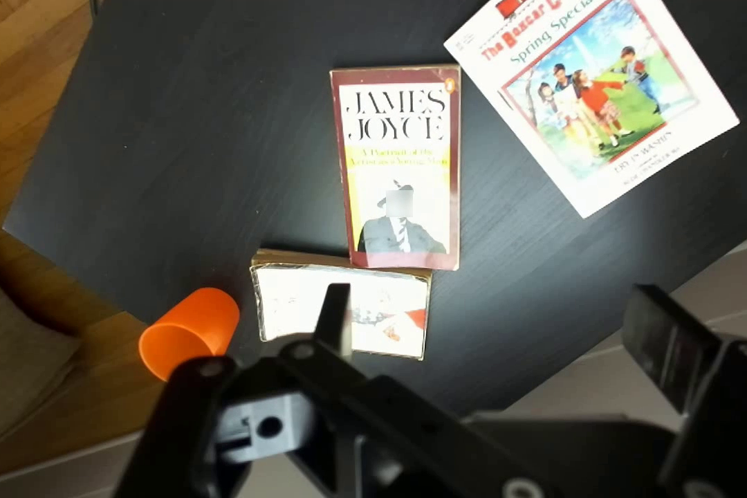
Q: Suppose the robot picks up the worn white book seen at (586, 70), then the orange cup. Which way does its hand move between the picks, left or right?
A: left
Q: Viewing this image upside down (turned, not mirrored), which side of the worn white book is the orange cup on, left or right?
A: right
